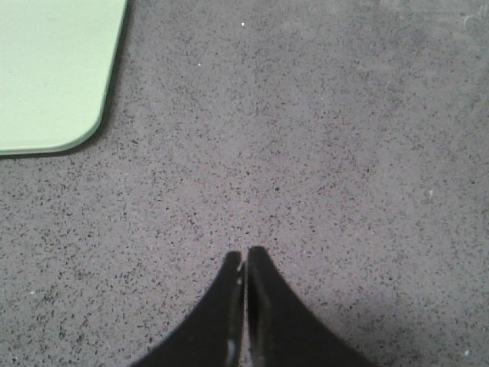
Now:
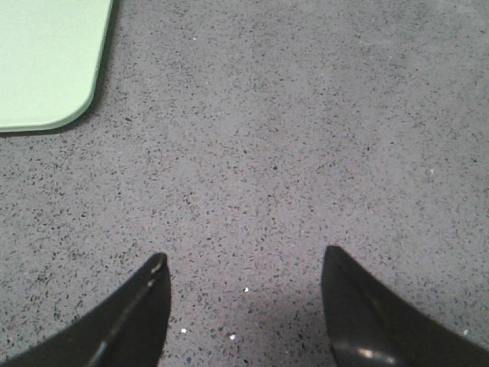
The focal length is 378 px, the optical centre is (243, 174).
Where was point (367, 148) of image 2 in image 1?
[367, 170]
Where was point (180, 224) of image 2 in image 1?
[184, 244]
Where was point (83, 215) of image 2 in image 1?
[89, 235]
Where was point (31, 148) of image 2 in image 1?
[39, 169]
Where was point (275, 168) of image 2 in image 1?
[277, 189]
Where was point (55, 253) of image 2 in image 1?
[62, 273]
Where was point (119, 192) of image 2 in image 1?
[125, 213]
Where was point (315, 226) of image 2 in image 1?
[317, 246]
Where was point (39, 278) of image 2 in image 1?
[45, 298]
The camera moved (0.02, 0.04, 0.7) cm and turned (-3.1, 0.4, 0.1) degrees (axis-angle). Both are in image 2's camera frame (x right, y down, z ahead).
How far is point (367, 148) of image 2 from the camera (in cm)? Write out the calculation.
Match in image 1: (367, 170)
Lens distortion: small
Corrected for the turn = (367, 170) rotated by (3.1, -0.4, -0.1) degrees = (364, 149)
Disparity in x = 364 - 367 = -3 px, too small to triangulate
Depth ≈ 29.0 cm
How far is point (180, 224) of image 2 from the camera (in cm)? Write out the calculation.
Match in image 1: (184, 244)
Lens distortion: small
Corrected for the turn = (184, 244) rotated by (3.1, -0.4, -0.1) degrees = (182, 223)
Disparity in x = 182 - 180 = 2 px, too small to triangulate
Depth ≈ 25.5 cm
